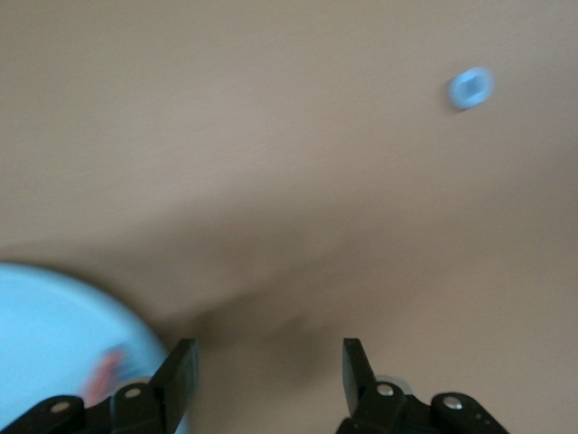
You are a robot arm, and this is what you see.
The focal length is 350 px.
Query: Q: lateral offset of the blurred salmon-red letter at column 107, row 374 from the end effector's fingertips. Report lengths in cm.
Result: 9.6 cm to the left.
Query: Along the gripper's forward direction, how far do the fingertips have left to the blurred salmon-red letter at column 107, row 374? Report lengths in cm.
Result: 3.3 cm.
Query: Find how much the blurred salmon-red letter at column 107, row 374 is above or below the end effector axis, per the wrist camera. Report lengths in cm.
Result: 2.9 cm down.
